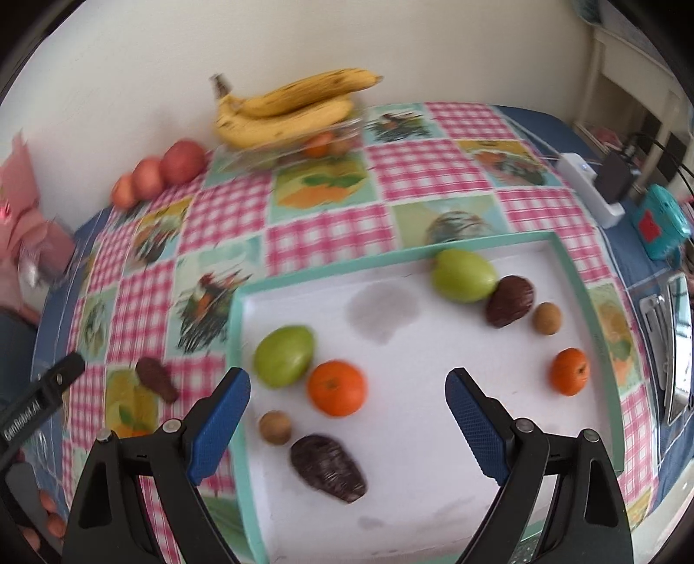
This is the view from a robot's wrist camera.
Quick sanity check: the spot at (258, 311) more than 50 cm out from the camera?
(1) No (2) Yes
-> 1
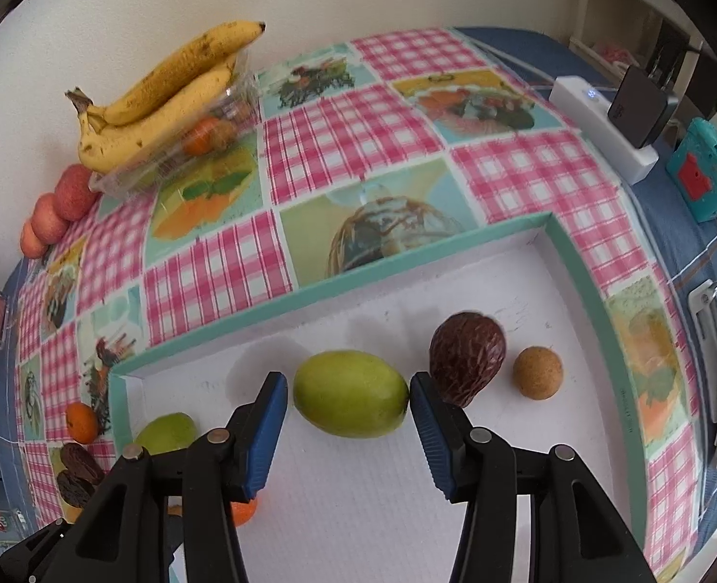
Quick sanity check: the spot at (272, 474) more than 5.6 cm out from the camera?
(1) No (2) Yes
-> 2
